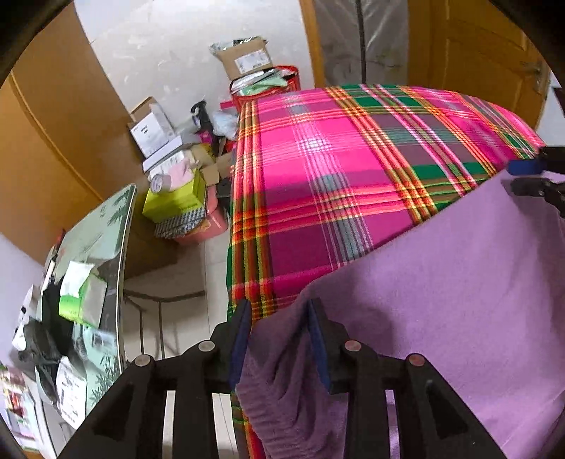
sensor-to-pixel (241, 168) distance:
21.2 centimetres
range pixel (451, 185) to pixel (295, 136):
17.5 centimetres
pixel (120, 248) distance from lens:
36.9 centimetres
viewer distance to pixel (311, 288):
12.5 centimetres
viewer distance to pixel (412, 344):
10.2 centimetres
